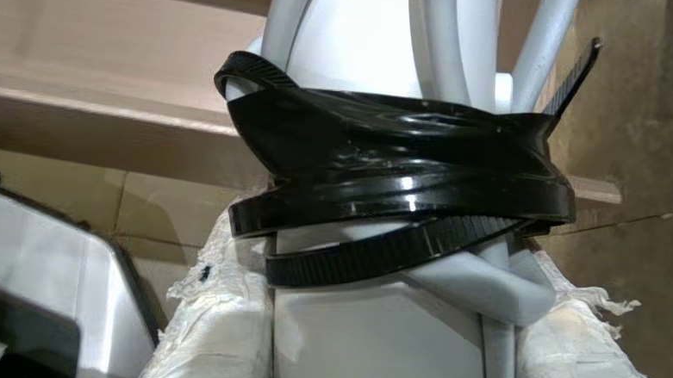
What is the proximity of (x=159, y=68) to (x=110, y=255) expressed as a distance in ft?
0.67

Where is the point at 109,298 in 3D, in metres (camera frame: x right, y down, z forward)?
(-0.237, 0.115, 0.566)

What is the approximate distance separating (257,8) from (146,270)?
0.41 m

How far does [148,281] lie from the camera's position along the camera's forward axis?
802 mm

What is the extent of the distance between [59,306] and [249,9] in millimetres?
374

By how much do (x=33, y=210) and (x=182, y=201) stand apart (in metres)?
0.27

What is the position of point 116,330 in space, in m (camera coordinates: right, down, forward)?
(-0.230, 0.148, 0.562)

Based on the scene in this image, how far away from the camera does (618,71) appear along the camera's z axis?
60.4cm

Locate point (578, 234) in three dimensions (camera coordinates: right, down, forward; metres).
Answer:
(0.269, 0.052, 0.614)

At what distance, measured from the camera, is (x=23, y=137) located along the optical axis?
50.0 centimetres

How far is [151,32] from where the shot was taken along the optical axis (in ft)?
1.99

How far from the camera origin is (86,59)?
1.944ft

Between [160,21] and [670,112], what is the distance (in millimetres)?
512

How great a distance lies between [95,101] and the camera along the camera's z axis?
38.6 centimetres

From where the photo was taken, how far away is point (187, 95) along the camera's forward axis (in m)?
0.60

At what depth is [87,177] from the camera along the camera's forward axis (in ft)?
2.69

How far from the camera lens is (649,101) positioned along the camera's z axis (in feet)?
1.77
